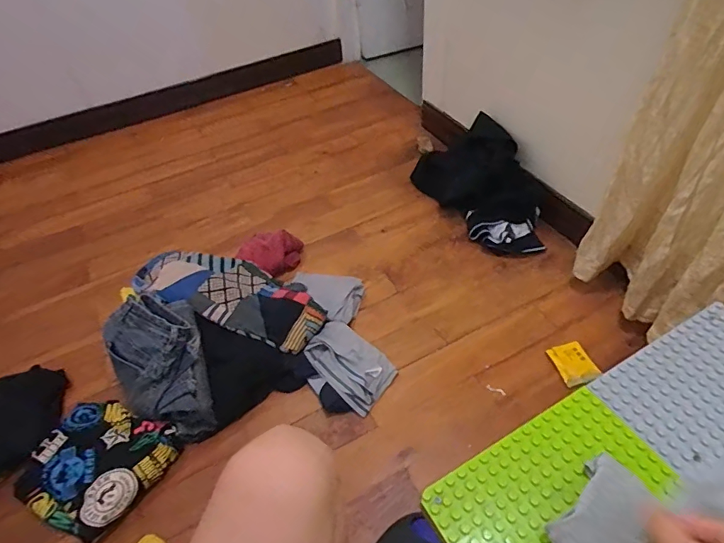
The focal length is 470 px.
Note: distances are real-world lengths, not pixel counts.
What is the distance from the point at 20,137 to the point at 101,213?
565 millimetres

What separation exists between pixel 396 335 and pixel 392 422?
195 millimetres

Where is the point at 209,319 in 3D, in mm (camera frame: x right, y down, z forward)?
(-313, 98, 954)

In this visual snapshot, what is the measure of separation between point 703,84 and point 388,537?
86.3 centimetres

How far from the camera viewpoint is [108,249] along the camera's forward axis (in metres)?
1.27

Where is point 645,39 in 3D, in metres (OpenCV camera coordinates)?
(0.575, -0.472, 0.946)

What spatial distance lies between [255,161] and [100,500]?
40.90 inches

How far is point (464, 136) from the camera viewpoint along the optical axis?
1288mm

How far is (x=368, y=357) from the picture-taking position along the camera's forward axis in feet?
3.18

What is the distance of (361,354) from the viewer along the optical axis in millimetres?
971

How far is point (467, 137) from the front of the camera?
1278mm

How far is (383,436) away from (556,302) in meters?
0.51

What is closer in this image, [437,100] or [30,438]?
[30,438]

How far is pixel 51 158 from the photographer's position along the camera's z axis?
62.75 inches

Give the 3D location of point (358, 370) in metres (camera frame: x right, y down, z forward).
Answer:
(-0.008, 0.202, 0.951)

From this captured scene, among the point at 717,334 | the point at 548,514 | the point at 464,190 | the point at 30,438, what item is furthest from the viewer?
the point at 464,190

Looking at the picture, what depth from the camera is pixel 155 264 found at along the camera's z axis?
1.05 metres

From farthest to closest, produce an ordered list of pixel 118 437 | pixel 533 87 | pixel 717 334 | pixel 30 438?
1. pixel 533 87
2. pixel 30 438
3. pixel 118 437
4. pixel 717 334

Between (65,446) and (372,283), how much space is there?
694mm

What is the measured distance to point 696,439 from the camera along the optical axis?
533 mm

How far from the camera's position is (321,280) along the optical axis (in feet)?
3.71

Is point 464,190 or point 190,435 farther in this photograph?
point 464,190

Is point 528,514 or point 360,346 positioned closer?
point 528,514
